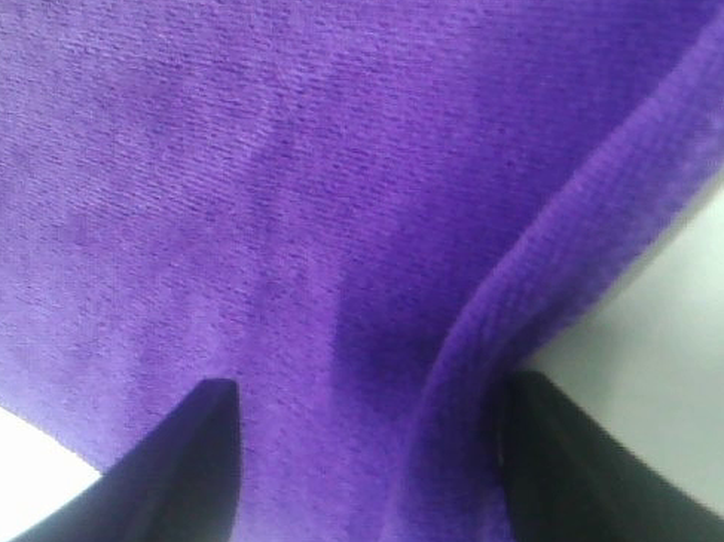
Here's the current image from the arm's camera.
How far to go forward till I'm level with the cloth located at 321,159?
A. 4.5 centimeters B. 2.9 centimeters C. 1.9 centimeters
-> B
